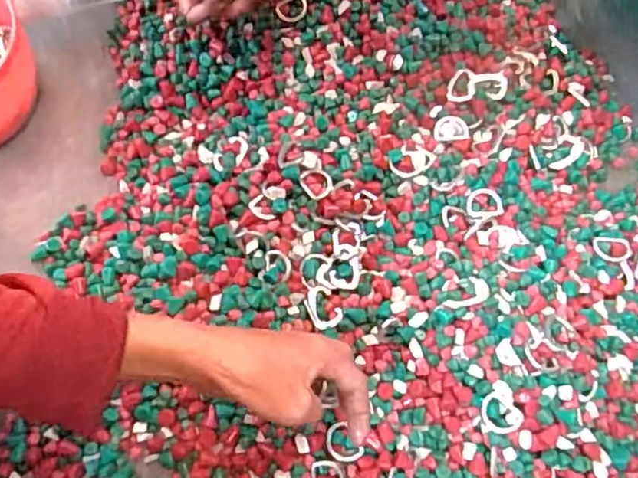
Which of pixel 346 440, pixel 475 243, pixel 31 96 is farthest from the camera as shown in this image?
pixel 31 96

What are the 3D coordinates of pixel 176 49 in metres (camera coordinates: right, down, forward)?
(-0.152, -0.203, 0.666)

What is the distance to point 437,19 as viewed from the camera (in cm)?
66.5

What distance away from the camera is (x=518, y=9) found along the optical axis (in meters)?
0.69

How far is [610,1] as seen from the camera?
63.2 centimetres

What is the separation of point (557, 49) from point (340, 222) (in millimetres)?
321

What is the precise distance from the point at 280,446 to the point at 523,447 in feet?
0.64

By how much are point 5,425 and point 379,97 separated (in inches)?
17.88

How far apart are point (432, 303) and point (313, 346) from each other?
0.17m

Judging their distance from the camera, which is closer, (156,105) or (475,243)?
(475,243)

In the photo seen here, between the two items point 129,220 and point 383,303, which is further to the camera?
point 129,220

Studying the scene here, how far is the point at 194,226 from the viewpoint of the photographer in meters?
0.57

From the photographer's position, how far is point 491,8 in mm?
684

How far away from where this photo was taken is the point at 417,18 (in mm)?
660

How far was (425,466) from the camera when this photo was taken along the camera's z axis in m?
0.50

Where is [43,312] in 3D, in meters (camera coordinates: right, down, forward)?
(-0.147, 0.039, 0.338)

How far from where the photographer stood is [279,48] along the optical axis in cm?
66.6

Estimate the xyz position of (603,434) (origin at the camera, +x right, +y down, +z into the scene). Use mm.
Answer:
(234, 161, 488)

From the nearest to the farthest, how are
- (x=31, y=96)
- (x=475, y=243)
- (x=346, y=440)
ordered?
1. (x=346, y=440)
2. (x=475, y=243)
3. (x=31, y=96)

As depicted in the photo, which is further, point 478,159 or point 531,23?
point 531,23

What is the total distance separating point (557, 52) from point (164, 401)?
0.53 metres

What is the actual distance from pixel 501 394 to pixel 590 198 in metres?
0.23

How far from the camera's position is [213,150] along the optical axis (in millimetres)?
626
